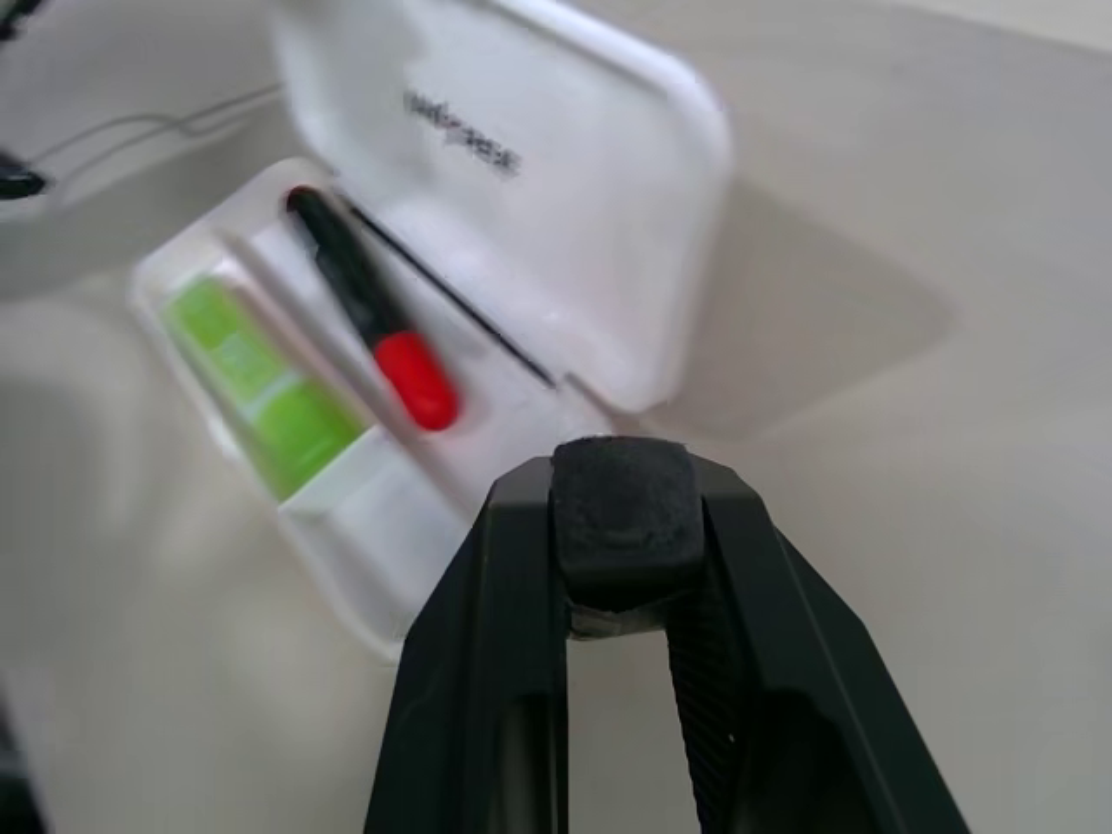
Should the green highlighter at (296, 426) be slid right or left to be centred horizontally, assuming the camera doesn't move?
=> Right
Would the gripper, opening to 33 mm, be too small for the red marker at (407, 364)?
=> No
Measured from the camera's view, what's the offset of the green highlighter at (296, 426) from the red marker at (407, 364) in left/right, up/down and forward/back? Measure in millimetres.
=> Left: 31 mm, down: 18 mm, back: 3 mm
